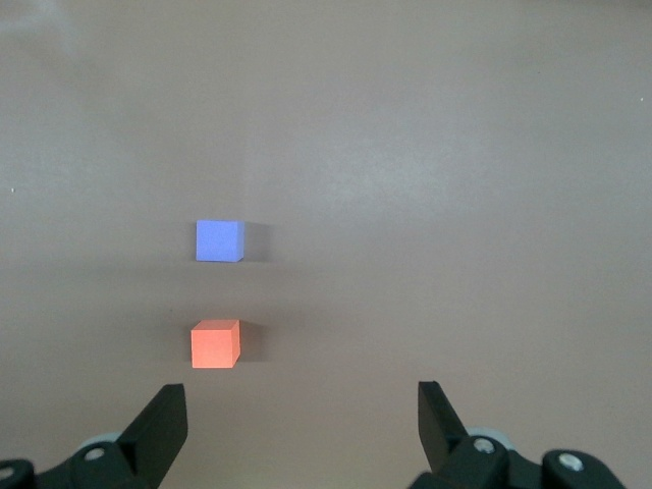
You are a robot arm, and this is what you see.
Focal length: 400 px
Query: Point (395, 405) or point (224, 239): which one is nearer the camera?
Result: point (224, 239)
Query: Any idea how far the orange block @ (216, 342) is from point (583, 46), in centimeters? Number only.
Result: 74.5
Query: What's the range from the camera to the orange block @ (216, 342), in centimeters? Number only.
Result: 60.1
Query: Range to point (583, 46), in centimeters? Number only.
Result: 62.5
Query: what depth is point (580, 217) at
(Unit: centimeters) Number only.
Result: 65.0
Query: Please tell me the depth of point (342, 351) as seen from the camera. (Unit: centimeters) Number only.
Result: 66.7
Query: Estimate the camera's range to point (237, 69). (Unit: centimeters) Number only.
Result: 62.0
Query: Point (395, 405) to point (224, 239), how far, in centimeters? Number only.
Result: 40.3
